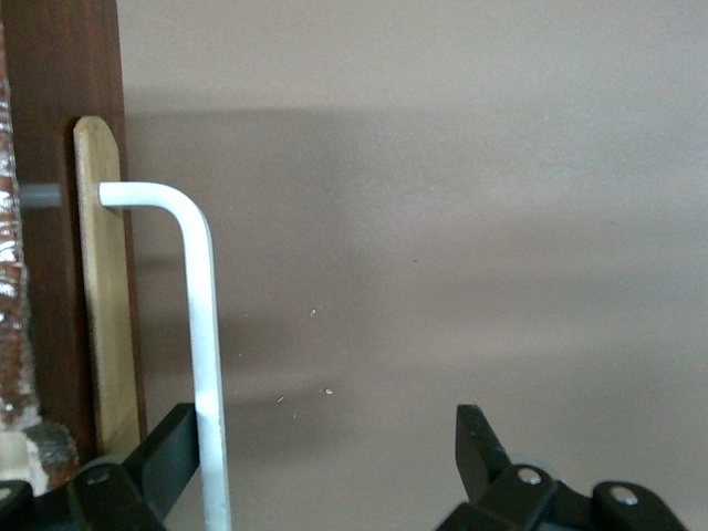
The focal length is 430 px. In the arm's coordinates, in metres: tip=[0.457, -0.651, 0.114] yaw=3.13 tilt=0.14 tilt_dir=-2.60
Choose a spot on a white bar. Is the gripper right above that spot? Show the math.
White bar: at (114, 194)
Spot straight below the gripper: (320, 361)
Offset right in the image ≈ -0.070 m
Offset up in the image ≈ 0.089 m
Image right, in the arm's axes = (cos(yaw), sin(yaw)) = (cos(3.13), sin(3.13)) = (-1.000, 0.012)
Image up, in the arm's axes = (-sin(yaw), cos(yaw)) = (-0.012, -1.000)
Move = offset right * image right + offset up * image up = -0.070 * (-1.000, 0.012) + 0.089 * (-0.012, -1.000) = (0.069, -0.090) m
Goal = tip + move = (0.457, -0.651) + (0.069, -0.090) = (0.526, -0.741) m
Length of the move = sqrt(0.069^2 + (-0.090)^2) = 0.113 m
Lined up (within 0.02 m)? 0.113 >= 0.02, so no
